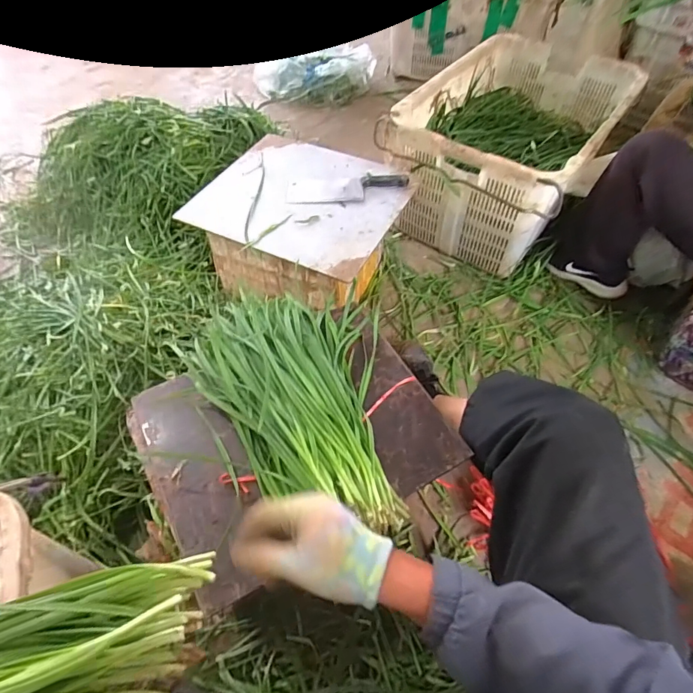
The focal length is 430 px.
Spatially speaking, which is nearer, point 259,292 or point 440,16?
point 259,292

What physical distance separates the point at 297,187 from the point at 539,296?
700 mm

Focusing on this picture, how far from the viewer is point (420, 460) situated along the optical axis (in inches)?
26.98

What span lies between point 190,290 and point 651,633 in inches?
45.01

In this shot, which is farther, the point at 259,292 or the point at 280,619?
the point at 259,292

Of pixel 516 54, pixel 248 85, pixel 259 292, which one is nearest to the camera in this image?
pixel 259 292

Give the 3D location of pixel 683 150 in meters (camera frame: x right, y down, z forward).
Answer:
(0.598, -0.348, 0.772)

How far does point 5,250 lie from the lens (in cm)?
136.5

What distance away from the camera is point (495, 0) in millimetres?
1498

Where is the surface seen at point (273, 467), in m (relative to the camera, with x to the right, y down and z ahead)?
(-0.109, 0.180, 0.647)

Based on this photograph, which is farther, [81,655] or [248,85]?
[248,85]

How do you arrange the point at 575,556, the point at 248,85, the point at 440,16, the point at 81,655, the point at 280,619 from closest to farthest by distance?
the point at 81,655 < the point at 575,556 < the point at 280,619 < the point at 440,16 < the point at 248,85

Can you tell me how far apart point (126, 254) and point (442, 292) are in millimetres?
903

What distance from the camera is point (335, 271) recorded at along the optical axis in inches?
34.57

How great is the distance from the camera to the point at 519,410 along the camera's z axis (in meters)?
0.604

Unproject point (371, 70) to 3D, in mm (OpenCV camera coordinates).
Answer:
(105, -1154, 1815)

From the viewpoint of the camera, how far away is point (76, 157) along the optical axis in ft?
4.317

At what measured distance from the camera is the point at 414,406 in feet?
2.415

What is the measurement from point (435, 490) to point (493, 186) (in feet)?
2.257

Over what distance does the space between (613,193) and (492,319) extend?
39.1 centimetres

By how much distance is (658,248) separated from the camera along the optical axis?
40.37 inches

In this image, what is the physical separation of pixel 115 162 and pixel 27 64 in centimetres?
144.3

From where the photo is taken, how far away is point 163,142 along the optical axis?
1296mm
